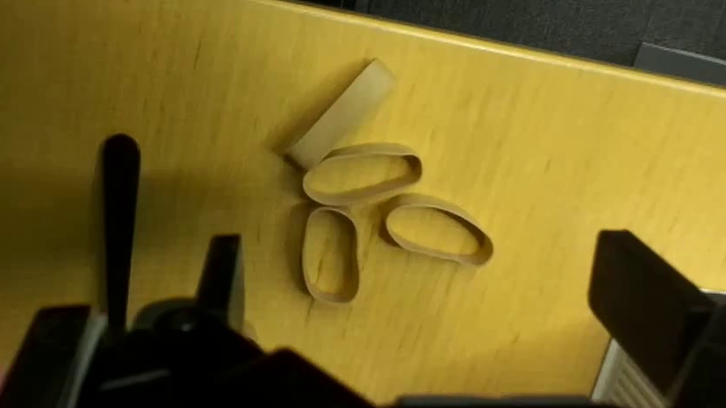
### From where this photo was taken, how far away is the black spoon at x=119, y=218, in millimeters?
Relative to the camera, the black spoon at x=119, y=218 sits at a depth of 286 millimetres.

### From where this photo was taken, how far away is the spot at x=207, y=45, in millimeters?
Relative to the camera, the spot at x=207, y=45 sits at a depth of 268 millimetres.

### From where this photo was taken, how far away is the spot at x=383, y=119, in millimeters?
Relative to the camera, the spot at x=383, y=119 sits at a depth of 287 millimetres.

### From where this photo was taken, how far away is the spot at x=625, y=183, in millimeters?
Relative to the camera, the spot at x=625, y=183 sits at a depth of 309 millimetres.

### From where this photo was taken, how far away is the spot at x=18, y=206, in millimeters?
Relative to the camera, the spot at x=18, y=206 sits at a depth of 283 millimetres.

### From where this photo was taken, how far away is the spot at x=721, y=2, in millimeters?
Relative to the camera, the spot at x=721, y=2 sits at a depth of 1046 millimetres.

